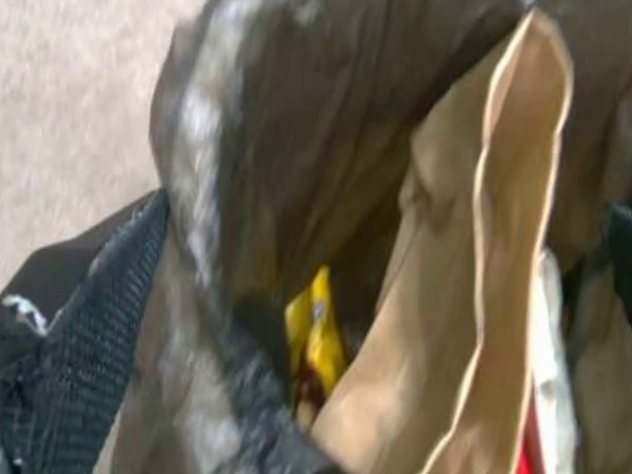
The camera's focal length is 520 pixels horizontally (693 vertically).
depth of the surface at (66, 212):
39 centimeters
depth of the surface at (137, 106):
43 centimeters
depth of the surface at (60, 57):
43 centimeters
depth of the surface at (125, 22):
45 centimeters
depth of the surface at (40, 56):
43 centimeters
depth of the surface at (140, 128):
42 centimeters
